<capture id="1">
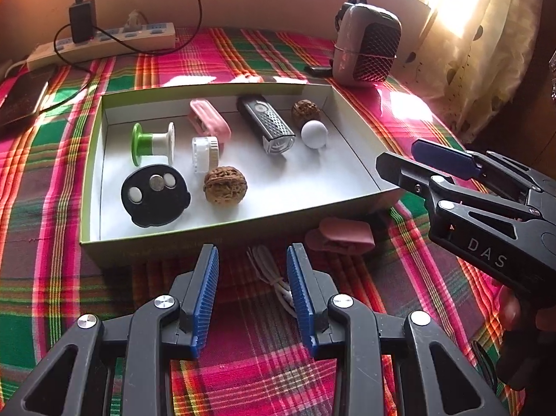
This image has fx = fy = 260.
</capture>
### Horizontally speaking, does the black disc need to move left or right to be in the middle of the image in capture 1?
right

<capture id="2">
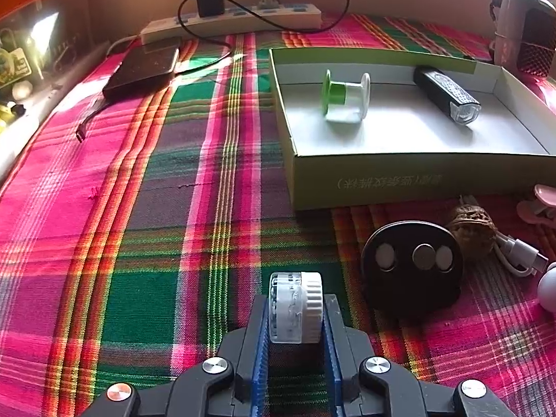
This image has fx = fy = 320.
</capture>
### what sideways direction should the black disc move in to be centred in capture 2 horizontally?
left

